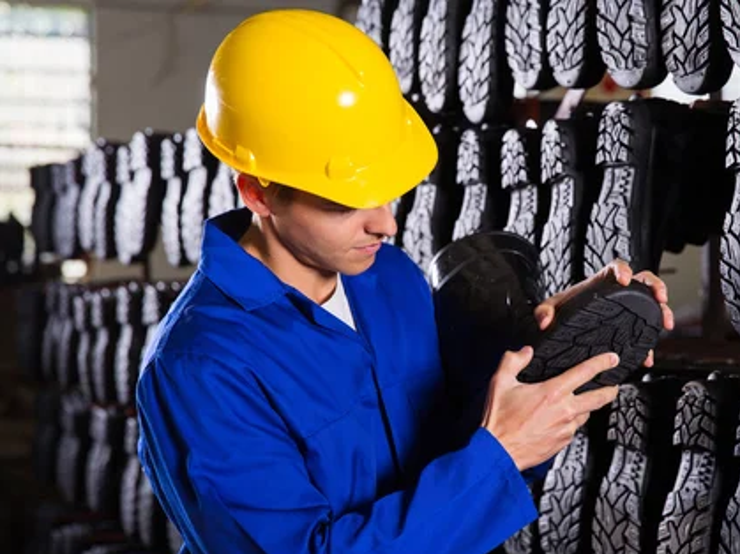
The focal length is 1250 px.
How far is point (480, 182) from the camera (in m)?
2.59
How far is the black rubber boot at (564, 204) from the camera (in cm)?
231.4
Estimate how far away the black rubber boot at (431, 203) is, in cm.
274.4
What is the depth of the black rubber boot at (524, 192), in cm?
244.1
